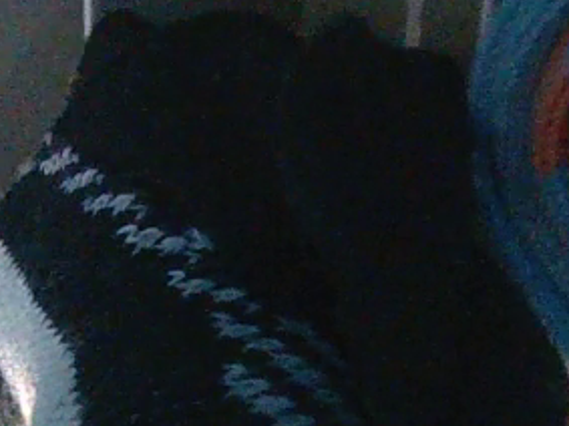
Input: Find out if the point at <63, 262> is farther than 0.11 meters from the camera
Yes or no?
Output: No
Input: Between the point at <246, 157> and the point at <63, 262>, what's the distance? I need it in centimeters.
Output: Approximately 2.3 centimeters.
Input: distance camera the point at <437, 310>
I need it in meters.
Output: 0.076 meters from the camera.
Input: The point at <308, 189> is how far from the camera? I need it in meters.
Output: It's about 0.080 meters away.
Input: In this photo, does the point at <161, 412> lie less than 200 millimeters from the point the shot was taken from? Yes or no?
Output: Yes
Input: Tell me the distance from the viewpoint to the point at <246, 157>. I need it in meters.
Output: About 0.085 meters from the camera.
